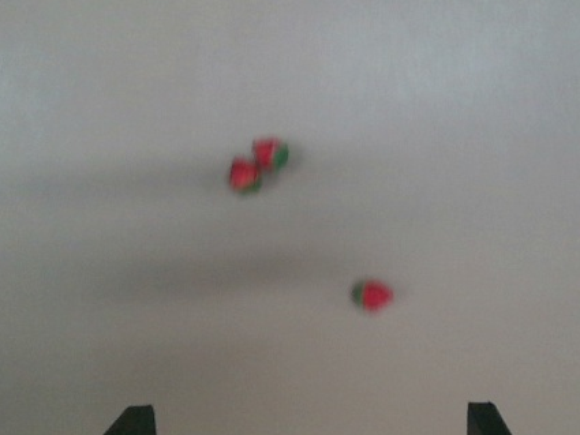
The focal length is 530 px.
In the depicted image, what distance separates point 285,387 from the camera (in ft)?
1.951

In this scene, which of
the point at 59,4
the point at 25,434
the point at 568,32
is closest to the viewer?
the point at 568,32

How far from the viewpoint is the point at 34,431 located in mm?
631

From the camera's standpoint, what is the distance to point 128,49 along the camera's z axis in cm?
53.0

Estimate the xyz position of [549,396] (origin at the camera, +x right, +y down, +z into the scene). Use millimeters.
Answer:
(292, 202, 565)

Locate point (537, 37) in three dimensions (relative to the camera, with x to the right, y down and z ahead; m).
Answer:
(0.238, -0.175, 0.487)

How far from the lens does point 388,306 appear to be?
0.562 m

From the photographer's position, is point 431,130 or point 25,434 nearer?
point 431,130

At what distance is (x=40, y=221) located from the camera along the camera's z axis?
22.74 inches

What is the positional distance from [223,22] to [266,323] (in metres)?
0.312

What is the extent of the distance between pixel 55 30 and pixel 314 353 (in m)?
0.419

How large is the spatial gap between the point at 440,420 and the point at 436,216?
240 mm

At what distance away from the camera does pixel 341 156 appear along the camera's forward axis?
532mm

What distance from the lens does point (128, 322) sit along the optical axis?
59.4 centimetres

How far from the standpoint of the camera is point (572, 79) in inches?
19.34

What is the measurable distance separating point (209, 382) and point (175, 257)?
14.9 cm

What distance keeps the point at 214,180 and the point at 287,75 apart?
12.9 cm

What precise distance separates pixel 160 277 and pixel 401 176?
0.907 ft

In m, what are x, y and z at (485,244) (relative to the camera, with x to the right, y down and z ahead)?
(0.205, 0.029, 0.537)

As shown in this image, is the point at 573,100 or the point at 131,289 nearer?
the point at 573,100

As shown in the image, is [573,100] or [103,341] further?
[103,341]

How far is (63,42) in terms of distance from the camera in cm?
53.5

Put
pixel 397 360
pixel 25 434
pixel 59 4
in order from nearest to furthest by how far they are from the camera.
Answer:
pixel 59 4 < pixel 397 360 < pixel 25 434
